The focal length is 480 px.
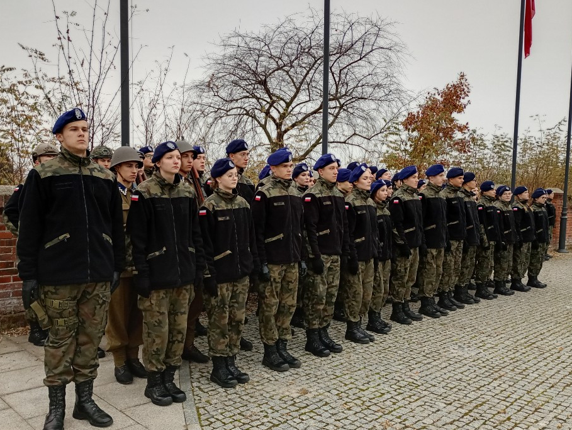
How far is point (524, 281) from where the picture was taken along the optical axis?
1132cm

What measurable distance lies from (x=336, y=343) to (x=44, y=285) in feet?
11.6

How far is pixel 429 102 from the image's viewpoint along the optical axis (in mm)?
13757

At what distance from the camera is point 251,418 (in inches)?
155

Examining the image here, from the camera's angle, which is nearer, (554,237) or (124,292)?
(124,292)

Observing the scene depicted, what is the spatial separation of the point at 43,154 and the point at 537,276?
10.3 metres

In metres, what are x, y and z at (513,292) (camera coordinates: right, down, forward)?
(4.73, 1.62, 9.90)

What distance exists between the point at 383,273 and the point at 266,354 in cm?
237

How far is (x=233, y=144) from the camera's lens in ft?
18.6

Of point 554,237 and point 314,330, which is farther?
point 554,237

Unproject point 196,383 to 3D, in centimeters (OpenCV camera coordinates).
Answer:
(-89, 167, 470)

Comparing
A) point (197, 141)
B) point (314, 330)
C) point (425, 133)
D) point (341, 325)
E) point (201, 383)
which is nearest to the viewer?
point (201, 383)

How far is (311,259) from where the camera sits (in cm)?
570

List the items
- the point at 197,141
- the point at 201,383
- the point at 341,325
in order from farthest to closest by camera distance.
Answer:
the point at 197,141, the point at 341,325, the point at 201,383

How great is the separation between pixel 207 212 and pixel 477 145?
52.3 ft

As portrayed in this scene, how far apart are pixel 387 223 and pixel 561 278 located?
7.59 m

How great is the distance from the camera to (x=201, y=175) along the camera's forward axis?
673cm

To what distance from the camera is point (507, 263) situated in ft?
31.8

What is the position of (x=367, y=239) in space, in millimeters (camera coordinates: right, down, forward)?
(1069, 325, 6227)

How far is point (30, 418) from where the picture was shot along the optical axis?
3.76m

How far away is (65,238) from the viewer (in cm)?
359

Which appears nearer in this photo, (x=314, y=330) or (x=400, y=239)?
(x=314, y=330)

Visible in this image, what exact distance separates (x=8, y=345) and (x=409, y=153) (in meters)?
11.0
